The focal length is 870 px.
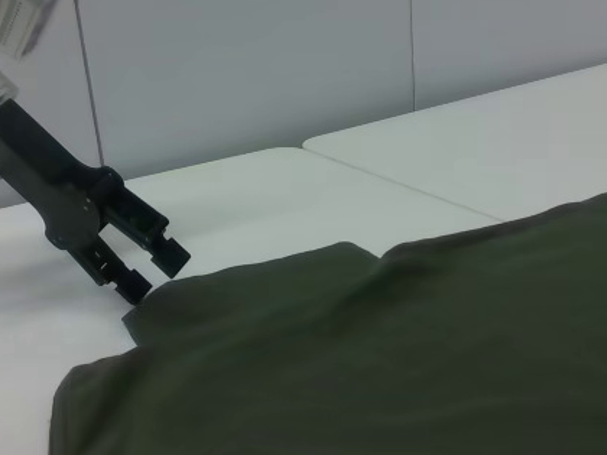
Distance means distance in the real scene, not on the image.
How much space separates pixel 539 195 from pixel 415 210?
0.329 ft

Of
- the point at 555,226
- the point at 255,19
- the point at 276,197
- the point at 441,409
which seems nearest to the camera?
the point at 441,409

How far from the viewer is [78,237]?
56.9 cm

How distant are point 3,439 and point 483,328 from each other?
0.869 feet

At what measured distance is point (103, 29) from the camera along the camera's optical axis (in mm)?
834

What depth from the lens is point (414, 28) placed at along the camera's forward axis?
100.5cm

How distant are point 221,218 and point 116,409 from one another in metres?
0.294

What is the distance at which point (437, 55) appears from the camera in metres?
1.033

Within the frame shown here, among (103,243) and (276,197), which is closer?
(103,243)

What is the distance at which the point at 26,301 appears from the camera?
61.1 centimetres

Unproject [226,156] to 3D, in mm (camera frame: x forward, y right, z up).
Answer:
(933, -83, 76)

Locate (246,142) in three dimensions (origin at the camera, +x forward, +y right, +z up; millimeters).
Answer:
(943, -62, 92)

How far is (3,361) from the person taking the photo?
1.744ft

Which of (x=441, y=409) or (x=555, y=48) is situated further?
(x=555, y=48)

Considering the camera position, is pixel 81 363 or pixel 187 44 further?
pixel 187 44

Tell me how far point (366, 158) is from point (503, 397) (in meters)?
0.450

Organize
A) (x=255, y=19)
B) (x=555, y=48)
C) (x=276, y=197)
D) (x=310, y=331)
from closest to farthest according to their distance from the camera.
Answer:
(x=310, y=331) < (x=276, y=197) < (x=255, y=19) < (x=555, y=48)

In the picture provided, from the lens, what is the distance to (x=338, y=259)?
0.608 m

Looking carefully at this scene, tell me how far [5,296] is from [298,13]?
0.465 m

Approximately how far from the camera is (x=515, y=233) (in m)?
0.632

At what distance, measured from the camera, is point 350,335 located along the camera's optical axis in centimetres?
50.4

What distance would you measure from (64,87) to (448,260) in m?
0.437

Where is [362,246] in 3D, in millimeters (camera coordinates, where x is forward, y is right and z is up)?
(646, 43, -14)
